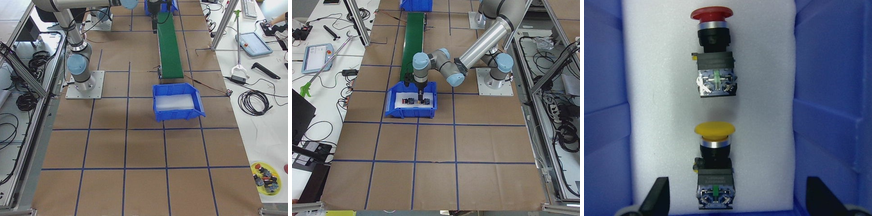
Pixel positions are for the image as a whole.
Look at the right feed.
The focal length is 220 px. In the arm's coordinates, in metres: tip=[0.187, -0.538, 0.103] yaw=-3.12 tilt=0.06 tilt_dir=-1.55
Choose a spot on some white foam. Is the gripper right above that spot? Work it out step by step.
White foam: at (653, 80)
Spot straight below the gripper: (734, 151)
Offset right in the image ~ -0.081 m
Offset up in the image ~ 0.076 m
Image right, in the arm's axes = (cos(yaw), sin(yaw)) = (cos(-3.12), sin(-3.12)) = (-1.000, -0.022)
Image up, in the arm's axes = (-sin(yaw), cos(yaw)) = (0.022, -1.000)
Move = offset right * image right + offset up * image up = -0.081 * (-1.000, -0.022) + 0.076 * (0.022, -1.000) = (0.083, -0.074) m
New position = tip + move = (0.187, -0.538) + (0.083, -0.074) = (0.270, -0.612) m
Length of the move = sqrt(0.083**2 + (-0.074)**2) = 0.111 m
Lined up (within 0.02 m)? 0.111 >= 0.02, so no
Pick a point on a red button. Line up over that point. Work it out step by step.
Red button: at (712, 52)
Spot straight below the gripper: (734, 151)
Offset right in the image ~ -0.020 m
Offset up in the image ~ 0.099 m
Image right, in the arm's axes = (cos(yaw), sin(yaw)) = (cos(-3.12), sin(-3.12)) = (-1.000, -0.022)
Image up, in the arm's axes = (-sin(yaw), cos(yaw)) = (0.022, -1.000)
Move = offset right * image right + offset up * image up = -0.020 * (-1.000, -0.022) + 0.099 * (0.022, -1.000) = (0.022, -0.099) m
New position = tip + move = (0.187, -0.538) + (0.022, -0.099) = (0.209, -0.637) m
Length of the move = sqrt(0.022**2 + (-0.099)**2) = 0.101 m
Already lined up (within 0.02 m)? 0.101 >= 0.02, so no
